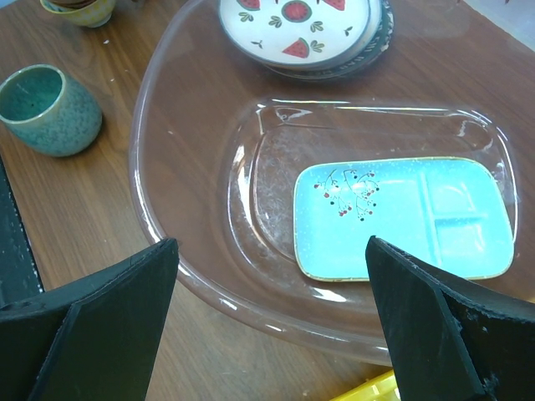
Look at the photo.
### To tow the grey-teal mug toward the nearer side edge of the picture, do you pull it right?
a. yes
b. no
b

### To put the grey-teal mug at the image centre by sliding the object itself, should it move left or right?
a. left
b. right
b

